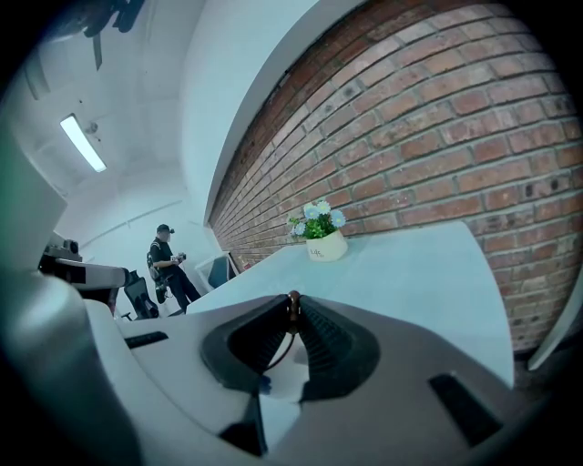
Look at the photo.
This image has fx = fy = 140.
The spoon at x=292, y=309 — depth in metres? Use a full sentence.
The depth of the spoon at x=292, y=309 is 0.099 meters.

Of the point at x=414, y=177 and the point at x=219, y=122, which is a longer way from the camera? Use a full sentence.
Comparing how far the point at x=414, y=177 and the point at x=219, y=122 are from the camera, the farther is the point at x=219, y=122.

Between the spoon at x=292, y=309 and the point at x=245, y=219, what's the distance in metres? Use a full sentence.
The spoon at x=292, y=309 and the point at x=245, y=219 sit about 1.100 meters from each other.

What's the distance to the point at x=405, y=250 from the camera position in metres? Use a full sentence.
In this image, the depth of the point at x=405, y=250 is roughly 0.258 meters.

Taking depth into account, what's the distance between the point at x=414, y=177 and the point at x=192, y=230 in metres? Use a full sentence.
The vector from the point at x=414, y=177 to the point at x=192, y=230 has a length of 3.285 meters.

Find the depth of the point at x=192, y=230. (Unit: metres) Use a full sentence.
The distance between the lens and the point at x=192, y=230 is 2.510 meters.

